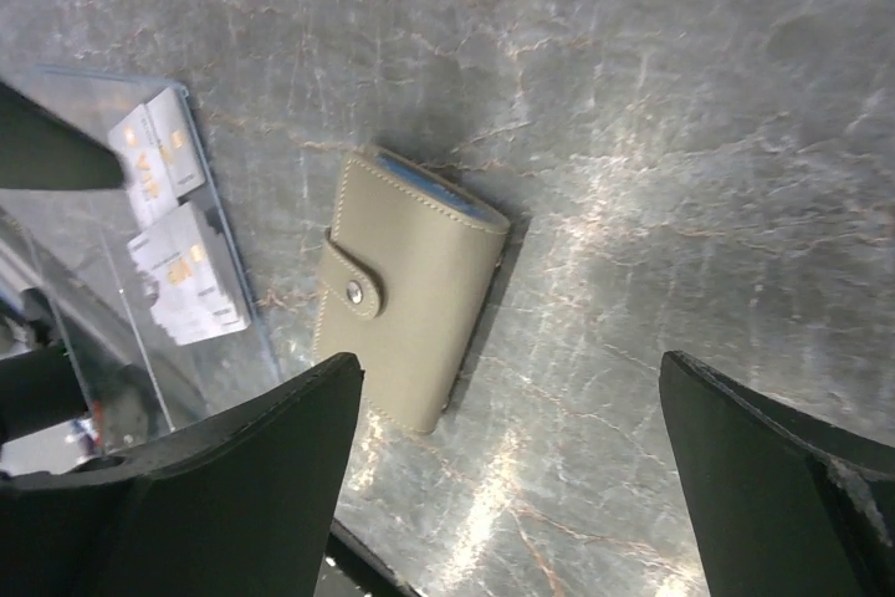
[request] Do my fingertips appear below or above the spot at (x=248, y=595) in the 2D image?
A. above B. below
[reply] A.
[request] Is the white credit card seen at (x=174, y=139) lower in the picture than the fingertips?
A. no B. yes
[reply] A.
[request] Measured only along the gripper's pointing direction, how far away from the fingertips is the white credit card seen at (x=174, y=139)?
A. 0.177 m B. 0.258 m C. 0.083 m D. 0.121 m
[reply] A.
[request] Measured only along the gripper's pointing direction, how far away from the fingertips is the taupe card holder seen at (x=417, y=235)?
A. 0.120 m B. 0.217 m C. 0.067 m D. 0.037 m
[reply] C.
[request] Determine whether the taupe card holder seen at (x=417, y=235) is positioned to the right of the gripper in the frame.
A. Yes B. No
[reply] B.
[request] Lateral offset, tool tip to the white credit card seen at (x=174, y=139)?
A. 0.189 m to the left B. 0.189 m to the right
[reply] A.
